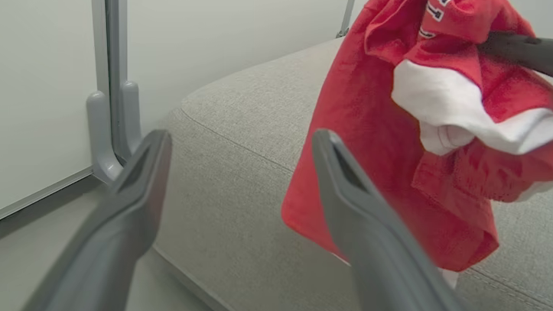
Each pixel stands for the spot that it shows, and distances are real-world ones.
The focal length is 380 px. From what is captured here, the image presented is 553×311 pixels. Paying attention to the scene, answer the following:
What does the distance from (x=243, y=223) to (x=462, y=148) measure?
273 millimetres

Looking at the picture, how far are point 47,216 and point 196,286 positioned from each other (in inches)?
15.18

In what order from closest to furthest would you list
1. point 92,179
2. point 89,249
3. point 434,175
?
point 89,249 → point 434,175 → point 92,179

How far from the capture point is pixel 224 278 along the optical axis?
479 millimetres

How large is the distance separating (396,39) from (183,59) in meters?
0.70

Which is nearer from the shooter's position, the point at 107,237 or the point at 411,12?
the point at 107,237

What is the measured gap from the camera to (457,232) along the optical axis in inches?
9.64

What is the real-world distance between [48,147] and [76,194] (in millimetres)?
175

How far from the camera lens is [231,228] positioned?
1.429 feet

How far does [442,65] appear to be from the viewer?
0.606 ft

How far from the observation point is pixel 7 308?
561 mm

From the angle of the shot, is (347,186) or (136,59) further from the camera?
(136,59)

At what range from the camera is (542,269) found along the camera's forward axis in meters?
0.32

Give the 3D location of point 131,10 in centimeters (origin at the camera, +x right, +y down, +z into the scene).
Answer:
(-27.1, -27.2, 65.8)

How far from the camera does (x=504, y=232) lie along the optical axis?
0.34 metres

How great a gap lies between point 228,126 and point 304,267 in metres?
0.18

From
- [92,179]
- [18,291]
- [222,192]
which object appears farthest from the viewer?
[92,179]

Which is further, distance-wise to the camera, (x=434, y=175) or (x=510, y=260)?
(x=510, y=260)

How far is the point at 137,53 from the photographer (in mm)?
718

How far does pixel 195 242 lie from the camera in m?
0.49

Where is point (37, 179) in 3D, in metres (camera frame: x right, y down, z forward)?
(-0.430, 0.045, 0.653)

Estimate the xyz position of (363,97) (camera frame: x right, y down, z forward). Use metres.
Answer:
(0.053, -0.036, 0.229)

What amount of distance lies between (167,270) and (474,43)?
619 millimetres
